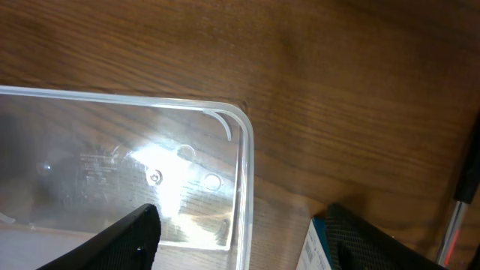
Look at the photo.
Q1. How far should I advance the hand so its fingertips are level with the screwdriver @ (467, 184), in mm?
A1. 103 mm

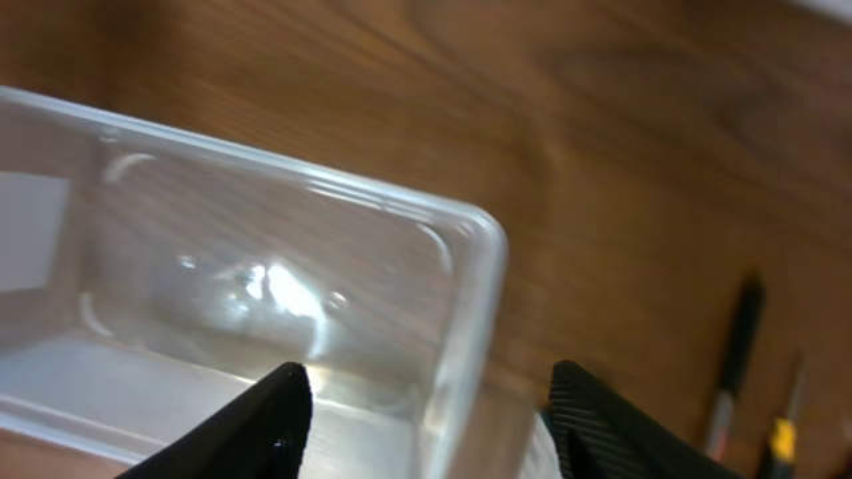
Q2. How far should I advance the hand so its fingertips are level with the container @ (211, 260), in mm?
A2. 222 mm

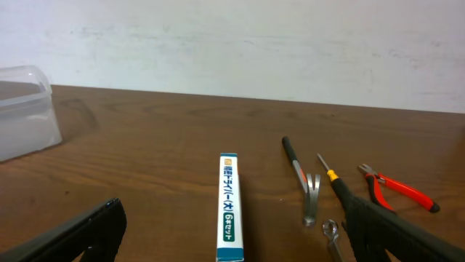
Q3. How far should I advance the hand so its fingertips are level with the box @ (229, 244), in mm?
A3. 50 mm

